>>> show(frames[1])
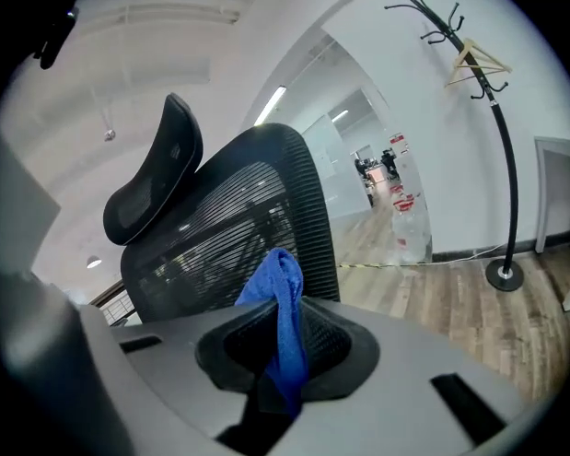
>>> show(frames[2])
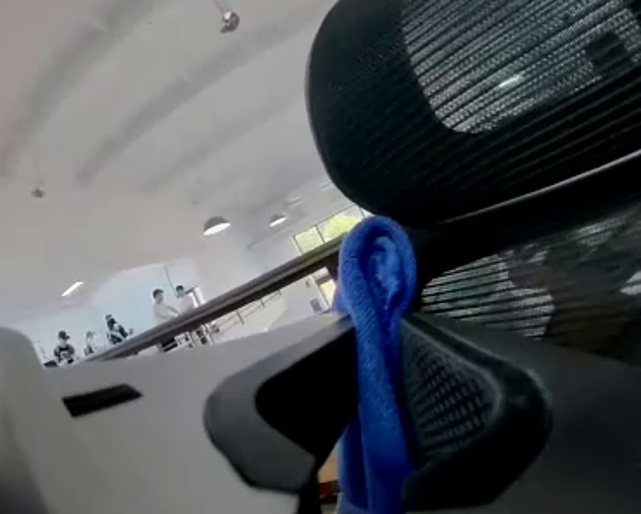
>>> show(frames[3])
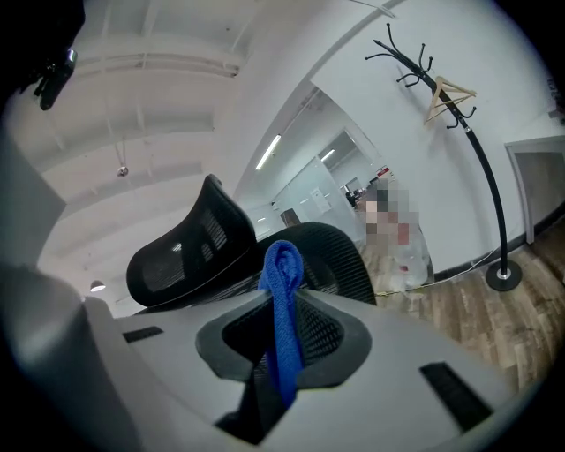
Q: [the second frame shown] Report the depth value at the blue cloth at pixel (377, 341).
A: Somewhere near 3.9 inches.
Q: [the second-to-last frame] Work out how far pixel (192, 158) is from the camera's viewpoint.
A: Close to 179.4 inches.
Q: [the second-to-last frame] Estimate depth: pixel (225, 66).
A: Maybe 113.2 inches.
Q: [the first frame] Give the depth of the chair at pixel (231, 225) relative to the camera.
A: Around 6.8 inches.
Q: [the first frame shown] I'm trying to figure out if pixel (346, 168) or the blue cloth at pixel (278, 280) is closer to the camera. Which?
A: The blue cloth at pixel (278, 280), it seems.
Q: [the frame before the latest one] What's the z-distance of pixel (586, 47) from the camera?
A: 1.5 inches from the camera.
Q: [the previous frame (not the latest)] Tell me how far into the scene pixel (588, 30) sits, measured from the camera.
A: Its depth is about 1.4 inches.
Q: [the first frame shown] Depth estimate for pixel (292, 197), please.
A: About 5.3 inches.
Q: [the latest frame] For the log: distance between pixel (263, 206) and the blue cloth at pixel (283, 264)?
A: Approximately 183.6 inches.
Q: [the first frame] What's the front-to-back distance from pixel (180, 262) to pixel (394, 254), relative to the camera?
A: 38.6 inches.
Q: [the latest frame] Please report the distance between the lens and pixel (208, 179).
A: About 6.2 inches from the camera.
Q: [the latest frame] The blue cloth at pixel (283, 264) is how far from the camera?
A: Its depth is about 4.1 inches.
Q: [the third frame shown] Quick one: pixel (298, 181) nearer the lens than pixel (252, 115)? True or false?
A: false
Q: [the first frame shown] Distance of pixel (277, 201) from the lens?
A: I'd say 6.0 inches.
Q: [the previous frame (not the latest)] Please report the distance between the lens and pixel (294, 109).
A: 165.8 inches from the camera.
